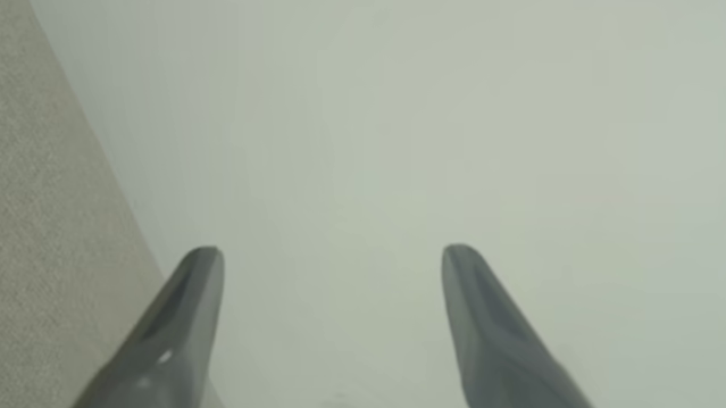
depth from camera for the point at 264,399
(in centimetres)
86.3 centimetres

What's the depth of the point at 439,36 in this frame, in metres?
0.589 metres

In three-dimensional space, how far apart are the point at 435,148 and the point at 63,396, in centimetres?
48.1 centimetres

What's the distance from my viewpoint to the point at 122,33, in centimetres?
53.7 centimetres

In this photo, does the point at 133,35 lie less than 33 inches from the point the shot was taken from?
Yes

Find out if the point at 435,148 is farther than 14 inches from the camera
Yes

